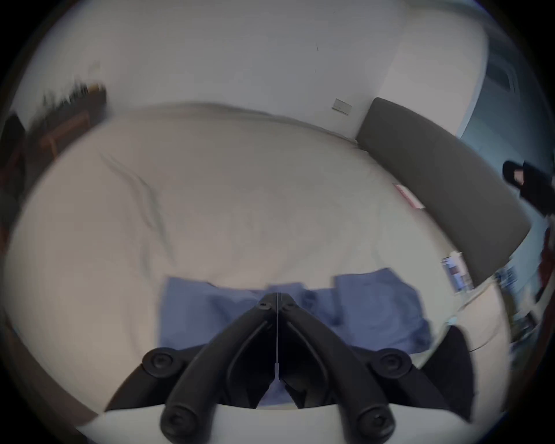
Of the surface at [354, 238] and the surface at [146, 216], the camera is farther from the surface at [354, 238].
Seen from the camera, the surface at [336, 136] lies at a depth of 116.8 cm.
As far as I can tell, the surface at [238, 178] is 41.4 cm from the camera.
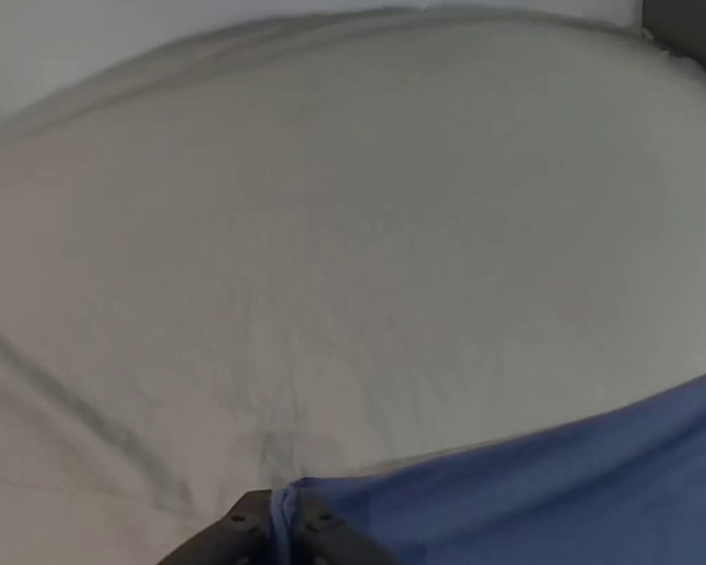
Of the surface at [153, 419] and the surface at [464, 175], the camera is farther from the surface at [464, 175].
Seen from the camera, the surface at [225, 446] lies at a depth of 16.7 cm.
As far as I can tell, the surface at [136, 427] is 17.3 cm from the camera.
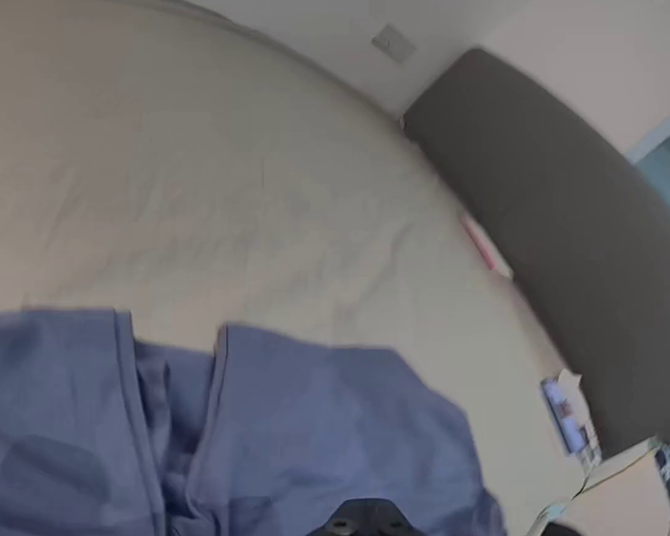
Of the surface at [281, 308] and the surface at [484, 190], the camera is farther from the surface at [484, 190].
Seen from the camera, the surface at [643, 260] lies at a depth of 64.4 cm.
As far as I can tell, the surface at [398, 151] is 111.1 cm from the camera.
